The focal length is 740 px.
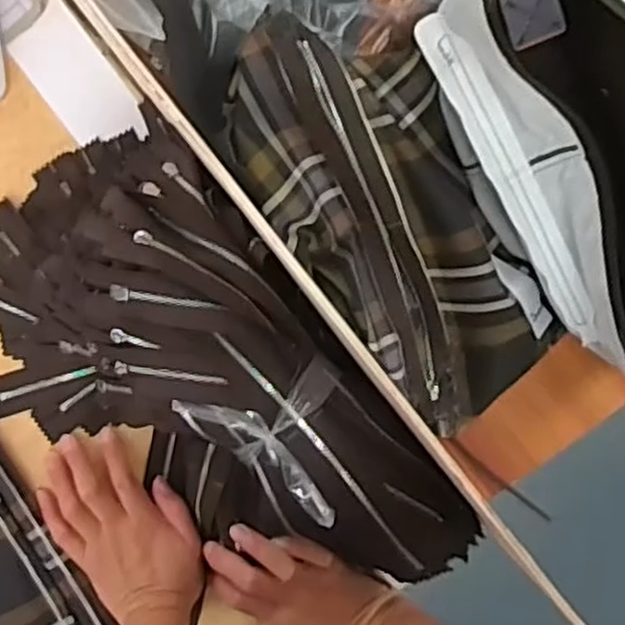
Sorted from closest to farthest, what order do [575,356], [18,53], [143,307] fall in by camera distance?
1. [143,307]
2. [18,53]
3. [575,356]

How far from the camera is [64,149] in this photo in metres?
0.534

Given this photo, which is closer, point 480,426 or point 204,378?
point 204,378

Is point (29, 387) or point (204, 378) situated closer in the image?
point (204, 378)

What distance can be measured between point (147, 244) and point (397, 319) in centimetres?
19.0

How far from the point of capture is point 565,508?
169.6 cm

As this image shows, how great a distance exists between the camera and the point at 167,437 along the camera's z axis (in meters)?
0.568

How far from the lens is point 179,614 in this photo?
1.769 feet

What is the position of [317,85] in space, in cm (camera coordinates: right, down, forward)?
(0.2, -14.2, 46.9)

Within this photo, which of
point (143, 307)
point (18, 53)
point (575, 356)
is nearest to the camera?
point (143, 307)

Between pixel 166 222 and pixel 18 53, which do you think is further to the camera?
pixel 18 53

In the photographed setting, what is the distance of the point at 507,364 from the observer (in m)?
0.548

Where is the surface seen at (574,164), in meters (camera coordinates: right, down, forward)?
(0.158, -0.092, 0.490)

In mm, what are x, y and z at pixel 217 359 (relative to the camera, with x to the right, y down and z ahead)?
(-61, 29, 464)

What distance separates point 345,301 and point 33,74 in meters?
0.283

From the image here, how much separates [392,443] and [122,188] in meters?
0.239

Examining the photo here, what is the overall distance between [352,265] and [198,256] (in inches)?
4.77

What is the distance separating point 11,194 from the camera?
529 mm

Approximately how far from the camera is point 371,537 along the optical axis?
1.634ft

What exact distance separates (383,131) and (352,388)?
16.7 cm

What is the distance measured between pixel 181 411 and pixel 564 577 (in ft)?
4.799

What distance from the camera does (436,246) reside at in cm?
51.6

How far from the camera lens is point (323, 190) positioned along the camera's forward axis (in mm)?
508
